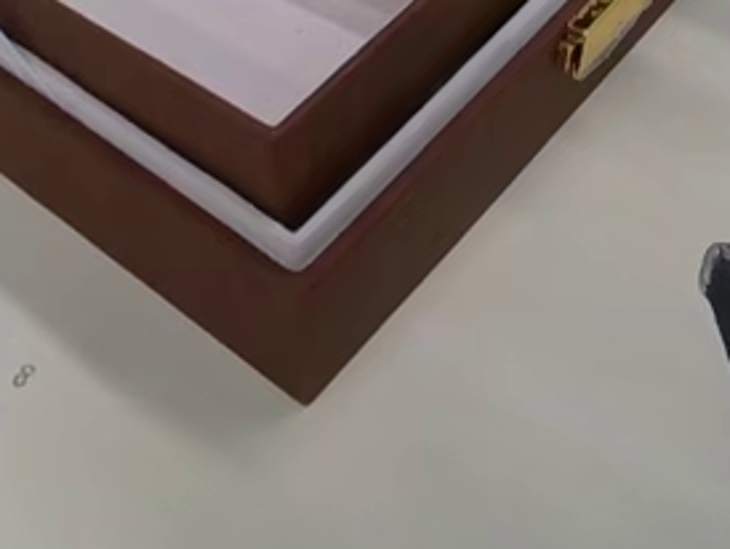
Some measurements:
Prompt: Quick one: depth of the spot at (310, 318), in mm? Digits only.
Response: 214

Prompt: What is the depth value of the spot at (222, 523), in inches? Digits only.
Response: 9.2

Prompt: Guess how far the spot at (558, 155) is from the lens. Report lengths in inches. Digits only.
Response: 11.3

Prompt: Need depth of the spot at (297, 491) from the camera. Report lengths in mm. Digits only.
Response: 237

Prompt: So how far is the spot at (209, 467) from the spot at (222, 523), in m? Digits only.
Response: 0.013

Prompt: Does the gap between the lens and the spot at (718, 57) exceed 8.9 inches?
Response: yes

